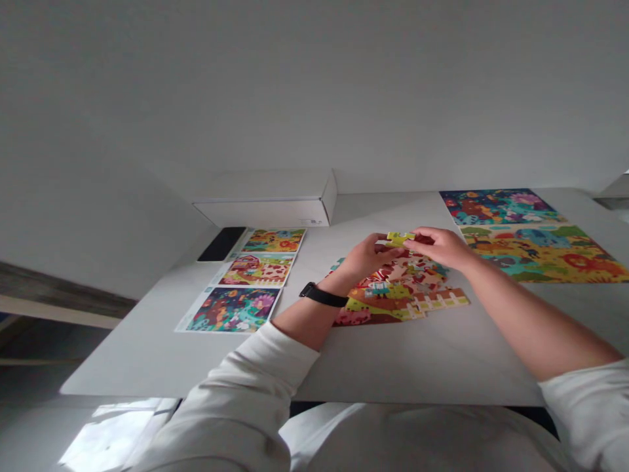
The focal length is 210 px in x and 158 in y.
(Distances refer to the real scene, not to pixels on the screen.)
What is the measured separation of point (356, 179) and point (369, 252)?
483 millimetres

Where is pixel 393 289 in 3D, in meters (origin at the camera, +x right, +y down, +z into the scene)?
(0.170, 0.153, 0.413)

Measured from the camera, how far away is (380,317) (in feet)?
1.224

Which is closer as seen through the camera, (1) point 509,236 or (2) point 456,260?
(2) point 456,260

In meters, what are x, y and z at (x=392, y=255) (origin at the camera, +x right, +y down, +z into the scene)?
(0.149, 0.048, 0.370)

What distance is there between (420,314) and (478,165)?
0.723 meters

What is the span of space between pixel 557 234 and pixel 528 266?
7.58 inches

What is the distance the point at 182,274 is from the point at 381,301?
504 millimetres

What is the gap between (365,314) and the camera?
0.388m

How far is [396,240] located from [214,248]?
1.637 ft

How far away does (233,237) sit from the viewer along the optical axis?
0.664 metres

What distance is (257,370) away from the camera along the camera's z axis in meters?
0.283

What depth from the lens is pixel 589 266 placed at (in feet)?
1.115

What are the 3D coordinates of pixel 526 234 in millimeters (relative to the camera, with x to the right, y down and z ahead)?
(567, -8, 438)

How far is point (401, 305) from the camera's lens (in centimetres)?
37.8

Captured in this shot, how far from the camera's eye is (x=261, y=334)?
1.054 feet

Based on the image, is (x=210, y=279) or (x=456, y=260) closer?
(x=456, y=260)

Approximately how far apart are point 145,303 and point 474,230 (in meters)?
0.849

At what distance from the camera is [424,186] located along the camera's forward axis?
68.3 cm

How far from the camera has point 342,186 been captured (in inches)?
29.67
